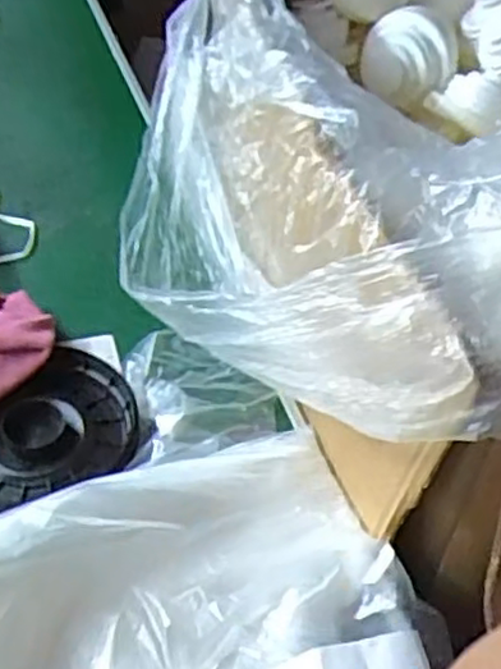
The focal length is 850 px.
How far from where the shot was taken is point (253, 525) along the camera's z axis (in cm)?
52.6

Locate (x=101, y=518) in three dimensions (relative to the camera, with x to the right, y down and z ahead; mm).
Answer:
(-85, 105, 474)

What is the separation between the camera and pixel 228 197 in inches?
27.50

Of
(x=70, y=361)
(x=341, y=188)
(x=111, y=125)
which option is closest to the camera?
(x=341, y=188)

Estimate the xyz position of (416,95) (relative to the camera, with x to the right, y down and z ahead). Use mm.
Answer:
(149, -215, 805)

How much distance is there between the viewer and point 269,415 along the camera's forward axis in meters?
0.622

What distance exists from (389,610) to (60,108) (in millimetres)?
597

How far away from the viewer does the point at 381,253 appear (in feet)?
1.519

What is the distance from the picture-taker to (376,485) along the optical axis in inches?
20.97

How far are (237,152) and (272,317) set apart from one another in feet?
0.712

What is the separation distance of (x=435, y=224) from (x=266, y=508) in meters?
0.199

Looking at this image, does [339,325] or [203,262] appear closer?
[339,325]

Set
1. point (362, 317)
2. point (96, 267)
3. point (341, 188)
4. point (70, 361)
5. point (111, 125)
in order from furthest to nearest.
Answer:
point (111, 125) → point (96, 267) → point (70, 361) → point (341, 188) → point (362, 317)

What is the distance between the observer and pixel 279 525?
0.533 m

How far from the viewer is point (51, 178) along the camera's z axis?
0.806 m

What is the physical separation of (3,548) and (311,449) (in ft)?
0.768

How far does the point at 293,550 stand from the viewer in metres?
0.518

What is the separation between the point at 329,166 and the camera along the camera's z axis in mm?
540

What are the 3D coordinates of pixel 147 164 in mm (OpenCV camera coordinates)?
(-86, -141, 721)

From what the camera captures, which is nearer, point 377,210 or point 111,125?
point 377,210

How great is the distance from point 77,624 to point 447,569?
240 millimetres

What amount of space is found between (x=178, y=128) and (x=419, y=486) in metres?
0.409

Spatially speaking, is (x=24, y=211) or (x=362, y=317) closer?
(x=362, y=317)
